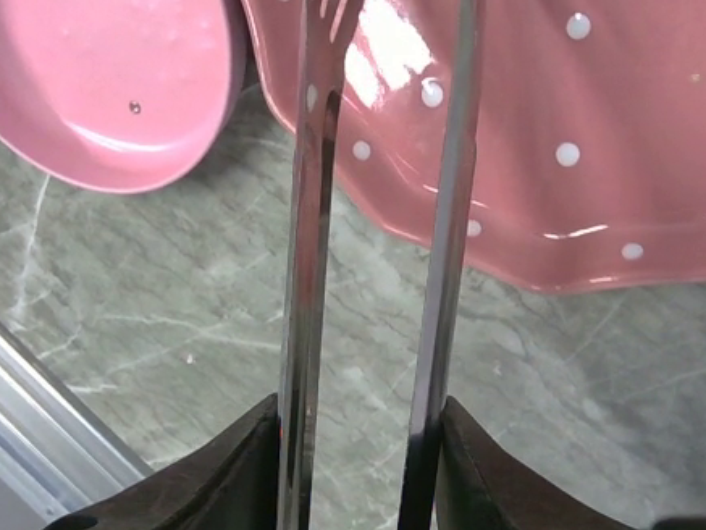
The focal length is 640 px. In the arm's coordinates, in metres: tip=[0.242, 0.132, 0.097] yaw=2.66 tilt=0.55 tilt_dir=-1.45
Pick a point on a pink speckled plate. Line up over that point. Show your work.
Pink speckled plate: at (96, 57)
Spot straight below the gripper: (451, 284)
Offset right in the image ≈ -0.130 m
Offset up in the image ≈ 0.073 m
Image right, in the arm's axes = (cos(yaw), sin(yaw)) = (cos(2.66), sin(2.66)) = (-0.886, 0.463)
Image up, in the arm's axes = (-sin(yaw), cos(yaw)) = (-0.463, -0.886)
Move = offset right * image right + offset up * image up = -0.130 * (-0.886, 0.463) + 0.073 * (-0.463, -0.886) = (0.081, -0.125) m
Goal = tip + move = (0.242, 0.132) + (0.081, -0.125) = (0.323, 0.007) m
Distance to move = sqrt(0.081^2 + (-0.125)^2) = 0.149 m
Lined up before the move (within 0.02 m)? 0.149 >= 0.02, so no
